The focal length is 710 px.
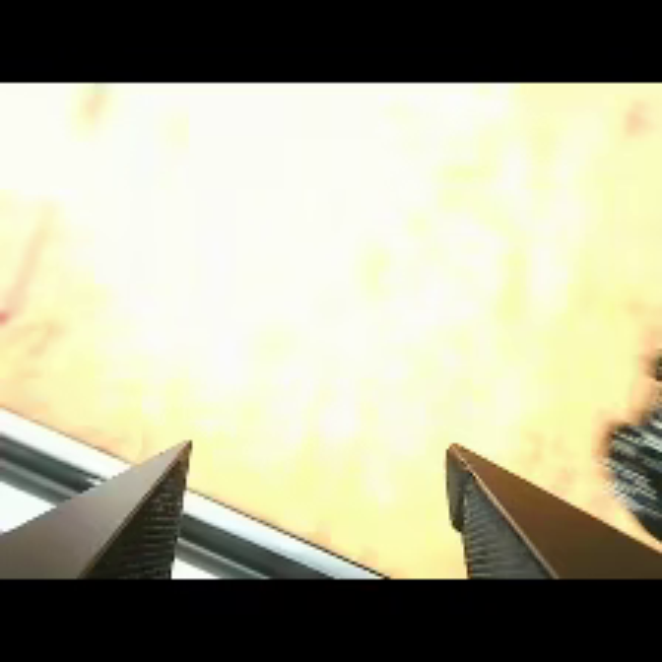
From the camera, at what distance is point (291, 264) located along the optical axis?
1.278ft

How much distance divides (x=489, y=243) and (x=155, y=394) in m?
0.205

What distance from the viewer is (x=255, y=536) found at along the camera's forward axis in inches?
16.04

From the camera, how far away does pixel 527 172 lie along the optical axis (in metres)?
0.371

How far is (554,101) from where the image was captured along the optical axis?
0.364 m

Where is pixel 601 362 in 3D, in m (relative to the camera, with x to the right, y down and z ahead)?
(0.160, 0.010, 0.389)

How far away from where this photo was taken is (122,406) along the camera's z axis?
41.2 centimetres

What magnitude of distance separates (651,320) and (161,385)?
0.897ft

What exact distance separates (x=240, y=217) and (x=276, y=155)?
0.038 m

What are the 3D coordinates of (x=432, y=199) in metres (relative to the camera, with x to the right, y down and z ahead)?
(0.066, -0.077, 0.377)

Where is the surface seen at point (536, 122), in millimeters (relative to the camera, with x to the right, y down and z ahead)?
(117, -114, 366)

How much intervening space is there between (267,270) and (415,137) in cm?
10.5

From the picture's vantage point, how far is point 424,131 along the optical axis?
0.370 metres

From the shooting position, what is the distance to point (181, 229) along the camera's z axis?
0.389 metres

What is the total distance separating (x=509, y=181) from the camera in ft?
1.224

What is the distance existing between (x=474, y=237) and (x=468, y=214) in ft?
0.043

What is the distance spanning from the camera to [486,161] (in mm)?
372
